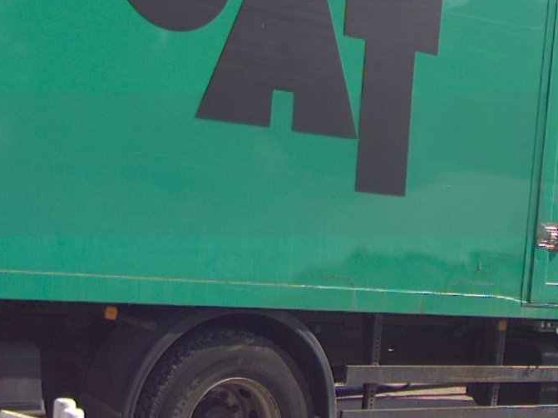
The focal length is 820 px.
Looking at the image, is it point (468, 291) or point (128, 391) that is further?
point (468, 291)

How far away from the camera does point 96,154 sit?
3.86 meters

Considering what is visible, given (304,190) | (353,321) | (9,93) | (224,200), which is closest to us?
(9,93)

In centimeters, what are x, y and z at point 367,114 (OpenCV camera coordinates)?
(48, -50, 471)

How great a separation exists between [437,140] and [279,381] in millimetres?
1655

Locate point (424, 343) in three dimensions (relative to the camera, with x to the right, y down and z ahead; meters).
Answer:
(1.04, 0.94, 5.98)

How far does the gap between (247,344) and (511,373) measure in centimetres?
204

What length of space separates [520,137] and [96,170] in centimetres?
277

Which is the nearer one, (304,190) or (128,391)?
(128,391)

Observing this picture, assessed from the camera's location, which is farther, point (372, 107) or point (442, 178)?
point (442, 178)

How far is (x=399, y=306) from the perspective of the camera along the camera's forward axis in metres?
4.81

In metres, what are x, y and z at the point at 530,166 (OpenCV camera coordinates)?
(1.55, -0.24, 5.38)

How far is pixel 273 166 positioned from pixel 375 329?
191cm

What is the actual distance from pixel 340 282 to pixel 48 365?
1.74 metres

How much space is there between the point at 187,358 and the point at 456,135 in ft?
6.87

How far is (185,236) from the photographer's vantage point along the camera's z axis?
4074mm

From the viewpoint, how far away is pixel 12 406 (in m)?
3.68

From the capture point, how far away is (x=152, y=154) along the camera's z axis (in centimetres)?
397

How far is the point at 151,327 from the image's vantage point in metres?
4.02

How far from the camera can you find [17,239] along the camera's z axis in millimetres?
3631

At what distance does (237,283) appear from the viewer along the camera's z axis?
4.24 meters

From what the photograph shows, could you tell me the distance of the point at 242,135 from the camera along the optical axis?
14.1 feet

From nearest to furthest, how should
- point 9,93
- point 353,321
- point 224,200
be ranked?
point 9,93, point 224,200, point 353,321
